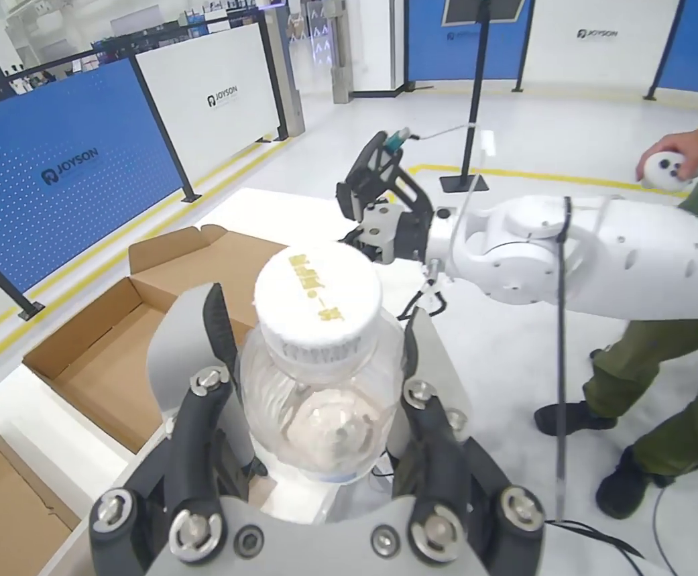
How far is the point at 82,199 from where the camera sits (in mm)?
2021

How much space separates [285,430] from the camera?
98 mm

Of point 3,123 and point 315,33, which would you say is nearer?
point 3,123

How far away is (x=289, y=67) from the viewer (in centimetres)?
356.2

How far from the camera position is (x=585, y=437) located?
3.494ft

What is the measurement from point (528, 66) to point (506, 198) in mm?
2844

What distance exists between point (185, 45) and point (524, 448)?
3433 millimetres

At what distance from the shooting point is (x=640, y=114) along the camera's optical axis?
3437mm

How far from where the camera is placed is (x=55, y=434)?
0.408 m

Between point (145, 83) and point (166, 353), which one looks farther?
point (145, 83)

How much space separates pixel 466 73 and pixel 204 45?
320.3 cm

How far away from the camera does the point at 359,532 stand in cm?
5.7

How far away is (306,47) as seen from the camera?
430.5cm

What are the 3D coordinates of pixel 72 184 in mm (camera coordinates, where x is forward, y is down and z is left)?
(1942, -681, 1777)

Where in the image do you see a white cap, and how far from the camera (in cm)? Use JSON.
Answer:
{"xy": [318, 308], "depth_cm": 8.4}

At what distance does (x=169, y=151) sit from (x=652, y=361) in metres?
3.136

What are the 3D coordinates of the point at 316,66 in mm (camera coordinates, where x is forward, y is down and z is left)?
(4434, -2961, 431)

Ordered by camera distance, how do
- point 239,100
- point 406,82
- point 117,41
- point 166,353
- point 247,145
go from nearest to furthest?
point 166,353, point 117,41, point 239,100, point 247,145, point 406,82
